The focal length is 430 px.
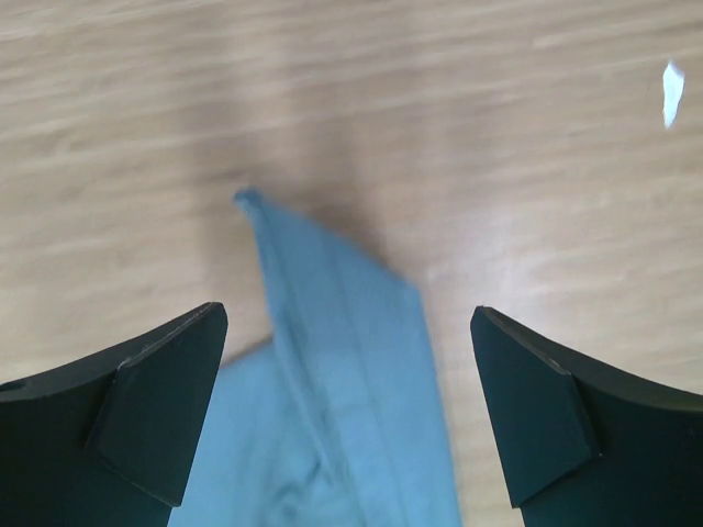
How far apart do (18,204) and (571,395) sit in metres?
0.259

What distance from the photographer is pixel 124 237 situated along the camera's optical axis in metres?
0.221

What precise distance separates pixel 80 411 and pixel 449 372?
19.5cm

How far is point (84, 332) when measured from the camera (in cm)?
23.0

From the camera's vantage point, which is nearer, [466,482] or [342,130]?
[342,130]

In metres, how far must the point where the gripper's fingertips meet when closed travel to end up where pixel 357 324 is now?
0.079

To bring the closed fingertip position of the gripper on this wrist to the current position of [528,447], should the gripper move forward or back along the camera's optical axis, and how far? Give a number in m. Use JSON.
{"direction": "back", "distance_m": 0.049}

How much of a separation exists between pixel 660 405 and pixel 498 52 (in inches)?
7.55

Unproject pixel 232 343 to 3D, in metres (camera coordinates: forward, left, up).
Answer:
(0.231, 0.065, -0.043)

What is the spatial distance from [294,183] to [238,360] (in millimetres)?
100

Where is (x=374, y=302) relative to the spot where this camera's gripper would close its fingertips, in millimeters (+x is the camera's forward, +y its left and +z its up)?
(76, -14, -3)

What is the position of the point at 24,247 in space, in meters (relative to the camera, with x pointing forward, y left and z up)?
(0.222, 0.171, 0.008)

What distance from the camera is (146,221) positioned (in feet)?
0.722

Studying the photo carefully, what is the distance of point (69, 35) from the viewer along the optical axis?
0.204 m

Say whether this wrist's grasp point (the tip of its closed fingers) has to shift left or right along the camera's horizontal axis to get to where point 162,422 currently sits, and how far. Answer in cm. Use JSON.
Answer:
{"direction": "left", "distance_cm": 4.3}

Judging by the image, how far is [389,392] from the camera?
0.769ft

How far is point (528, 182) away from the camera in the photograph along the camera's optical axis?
0.716ft

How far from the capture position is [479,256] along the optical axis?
224 mm

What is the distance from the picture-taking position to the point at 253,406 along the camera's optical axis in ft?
0.779

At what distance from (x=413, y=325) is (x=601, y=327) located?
0.103m

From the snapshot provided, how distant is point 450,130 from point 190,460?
18.0 centimetres

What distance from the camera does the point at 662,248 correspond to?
0.225 metres

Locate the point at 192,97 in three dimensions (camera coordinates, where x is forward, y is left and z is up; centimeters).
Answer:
(21.0, 7.9, 8.2)

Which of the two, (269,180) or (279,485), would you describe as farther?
(279,485)

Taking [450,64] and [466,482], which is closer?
[450,64]
